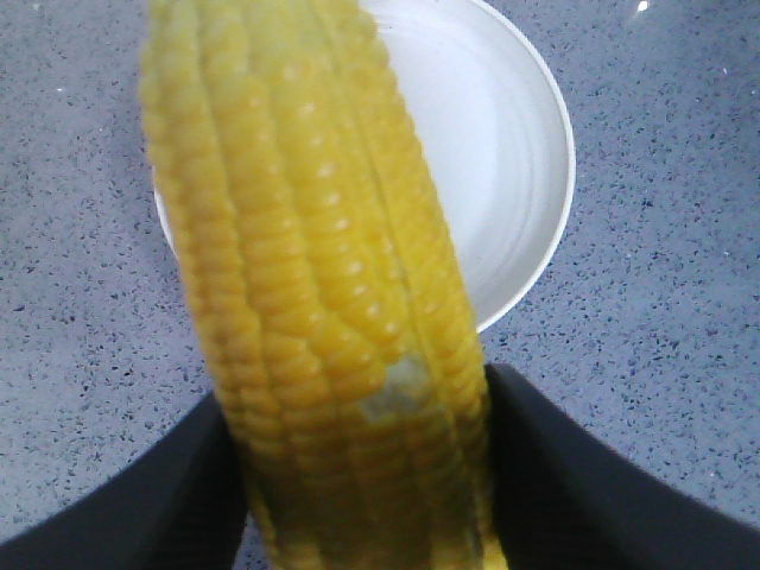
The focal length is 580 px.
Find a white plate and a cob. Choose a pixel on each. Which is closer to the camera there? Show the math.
White plate: at (479, 88), depth: about 29.7 cm
Cob: at (330, 311), depth: about 8.4 cm
Comparison: 8.4 < 29.7
Closer to the camera: cob
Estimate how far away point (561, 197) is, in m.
0.27
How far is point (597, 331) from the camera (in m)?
0.28
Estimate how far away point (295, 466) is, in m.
0.09
